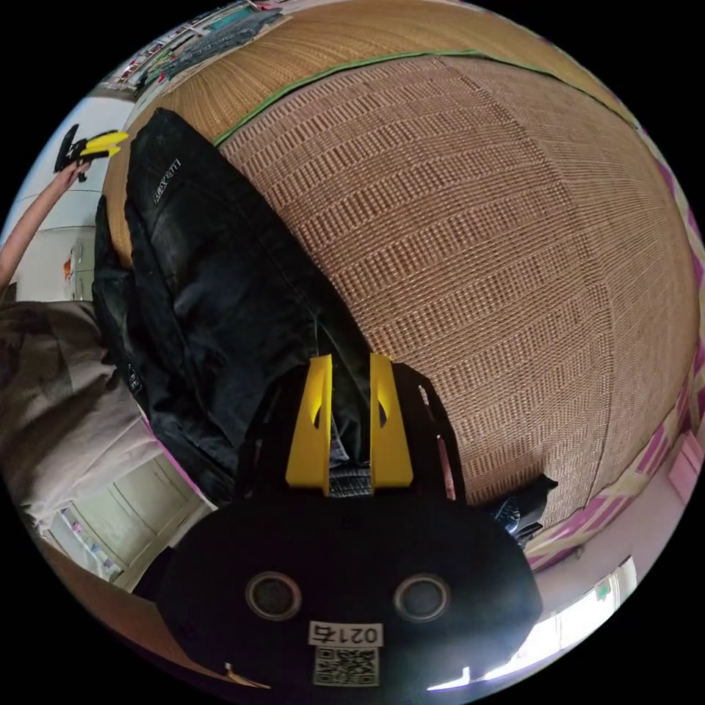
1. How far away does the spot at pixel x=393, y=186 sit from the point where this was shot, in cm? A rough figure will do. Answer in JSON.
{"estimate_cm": 14}
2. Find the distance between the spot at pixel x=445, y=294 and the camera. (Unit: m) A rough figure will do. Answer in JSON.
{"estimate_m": 0.16}
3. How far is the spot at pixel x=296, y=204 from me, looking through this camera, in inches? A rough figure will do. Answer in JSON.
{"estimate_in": 6}
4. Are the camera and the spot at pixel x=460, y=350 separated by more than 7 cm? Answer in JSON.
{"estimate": true}
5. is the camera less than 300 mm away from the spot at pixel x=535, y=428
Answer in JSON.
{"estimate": true}
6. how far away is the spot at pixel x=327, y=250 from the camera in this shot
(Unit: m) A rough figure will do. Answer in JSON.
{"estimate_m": 0.17}
